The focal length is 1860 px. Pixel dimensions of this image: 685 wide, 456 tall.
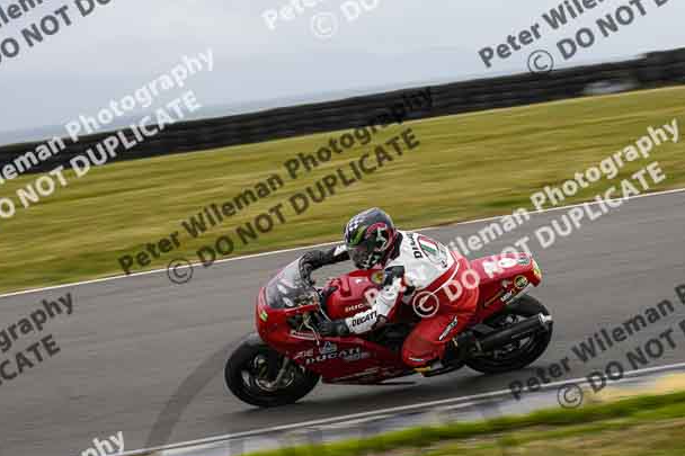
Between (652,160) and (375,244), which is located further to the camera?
(652,160)

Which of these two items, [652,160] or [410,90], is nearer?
[652,160]

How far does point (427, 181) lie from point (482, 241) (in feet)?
25.6

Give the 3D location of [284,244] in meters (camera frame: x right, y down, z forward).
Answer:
(-0.78, 0.23, 25.12)

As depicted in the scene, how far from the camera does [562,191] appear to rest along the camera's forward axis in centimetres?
2703

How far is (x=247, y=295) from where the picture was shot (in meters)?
20.7

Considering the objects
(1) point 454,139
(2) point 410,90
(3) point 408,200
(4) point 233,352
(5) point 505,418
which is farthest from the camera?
(2) point 410,90

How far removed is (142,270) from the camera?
2438 centimetres

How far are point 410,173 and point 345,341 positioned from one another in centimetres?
1802

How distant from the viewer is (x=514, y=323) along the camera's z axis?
588 inches

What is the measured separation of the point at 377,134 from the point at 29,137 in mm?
13211

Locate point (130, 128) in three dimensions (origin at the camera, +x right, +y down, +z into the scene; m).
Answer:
(-4.80, -2.24, 42.04)

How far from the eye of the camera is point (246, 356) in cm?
1488

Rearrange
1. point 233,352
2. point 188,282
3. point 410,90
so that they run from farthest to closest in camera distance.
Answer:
point 410,90, point 188,282, point 233,352

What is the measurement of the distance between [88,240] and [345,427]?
1542 centimetres

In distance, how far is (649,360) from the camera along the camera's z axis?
15066mm

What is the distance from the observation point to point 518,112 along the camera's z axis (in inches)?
1598

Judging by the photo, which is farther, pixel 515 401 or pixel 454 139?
pixel 454 139

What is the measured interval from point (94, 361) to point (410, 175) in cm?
1479

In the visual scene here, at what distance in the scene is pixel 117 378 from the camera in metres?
16.8

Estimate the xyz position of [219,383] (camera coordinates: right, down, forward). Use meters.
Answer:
(-1.06, 1.33, 15.99)

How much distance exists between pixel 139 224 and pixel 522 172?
20.4ft

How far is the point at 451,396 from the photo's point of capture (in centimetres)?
1444
